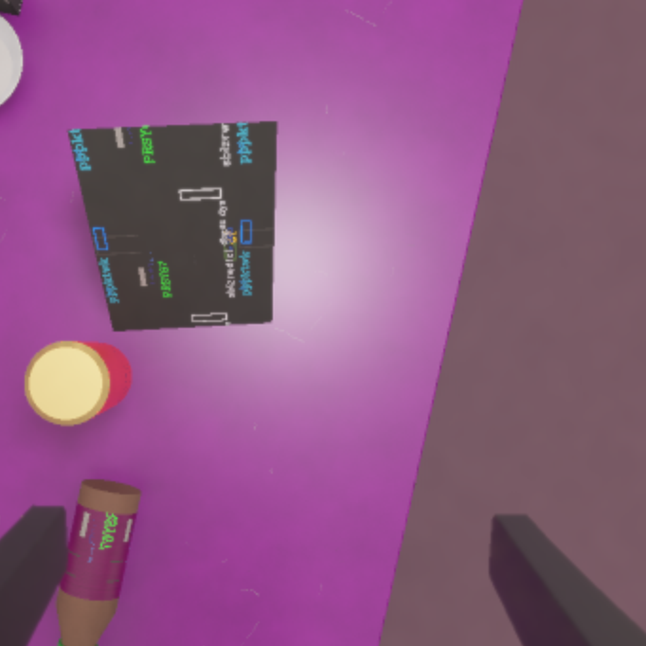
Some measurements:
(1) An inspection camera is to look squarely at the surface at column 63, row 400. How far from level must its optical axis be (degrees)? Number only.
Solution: 90
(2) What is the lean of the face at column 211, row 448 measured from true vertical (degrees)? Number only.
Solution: 90
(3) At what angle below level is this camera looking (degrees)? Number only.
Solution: 82
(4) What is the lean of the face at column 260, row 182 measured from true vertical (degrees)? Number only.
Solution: 38
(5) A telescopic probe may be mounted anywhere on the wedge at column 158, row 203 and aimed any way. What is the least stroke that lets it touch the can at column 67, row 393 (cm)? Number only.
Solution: 1.1
